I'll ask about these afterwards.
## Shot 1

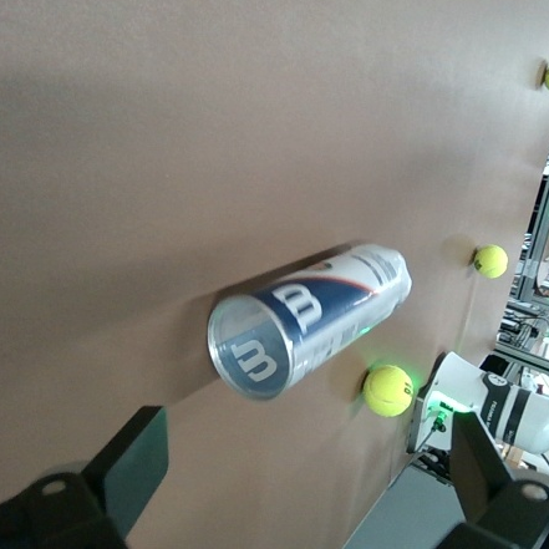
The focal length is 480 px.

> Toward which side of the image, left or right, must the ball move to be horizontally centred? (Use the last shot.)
left
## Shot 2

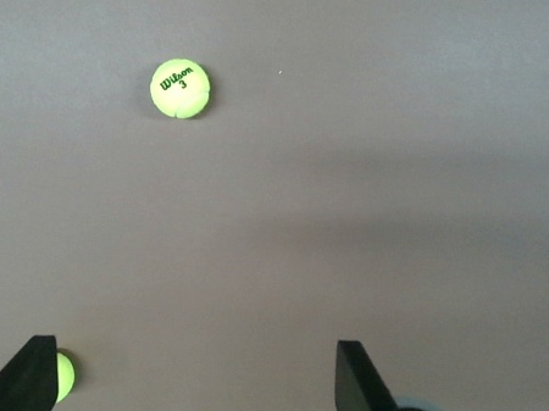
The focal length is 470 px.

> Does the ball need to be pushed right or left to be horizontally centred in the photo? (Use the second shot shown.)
right
